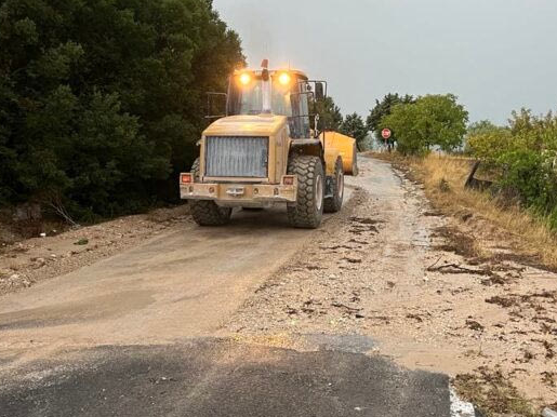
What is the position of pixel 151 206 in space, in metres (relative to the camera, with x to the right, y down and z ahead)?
(-3.04, -0.04, 14.04)

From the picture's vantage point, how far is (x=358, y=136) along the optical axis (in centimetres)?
6947

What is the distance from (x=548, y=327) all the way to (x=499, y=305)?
75 cm

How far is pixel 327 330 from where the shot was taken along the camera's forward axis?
17.5 feet

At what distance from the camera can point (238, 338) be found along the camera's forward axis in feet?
16.8

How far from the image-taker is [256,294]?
21.4 feet

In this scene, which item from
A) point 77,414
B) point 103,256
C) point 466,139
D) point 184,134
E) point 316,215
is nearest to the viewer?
point 77,414

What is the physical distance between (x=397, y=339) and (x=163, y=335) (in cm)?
208

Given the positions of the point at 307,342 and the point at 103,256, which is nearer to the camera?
the point at 307,342

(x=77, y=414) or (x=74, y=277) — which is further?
(x=74, y=277)

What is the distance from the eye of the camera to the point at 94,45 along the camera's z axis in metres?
12.3

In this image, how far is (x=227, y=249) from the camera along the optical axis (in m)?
9.46

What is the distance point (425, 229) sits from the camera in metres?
11.2

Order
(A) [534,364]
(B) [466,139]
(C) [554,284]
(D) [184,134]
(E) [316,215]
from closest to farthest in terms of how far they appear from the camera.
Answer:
(A) [534,364] < (C) [554,284] < (E) [316,215] < (D) [184,134] < (B) [466,139]

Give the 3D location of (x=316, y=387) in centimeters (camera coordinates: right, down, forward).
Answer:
(27, 126, 413)

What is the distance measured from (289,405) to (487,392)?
1.38 meters

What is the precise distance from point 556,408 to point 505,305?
2301mm

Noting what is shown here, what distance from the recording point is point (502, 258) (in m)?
8.28

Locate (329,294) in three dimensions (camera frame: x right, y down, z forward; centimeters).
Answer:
(57, 96, 653)

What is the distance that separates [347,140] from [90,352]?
496 inches

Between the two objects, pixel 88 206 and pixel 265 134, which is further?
pixel 88 206

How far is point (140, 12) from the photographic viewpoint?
13.1m

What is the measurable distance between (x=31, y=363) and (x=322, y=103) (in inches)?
341
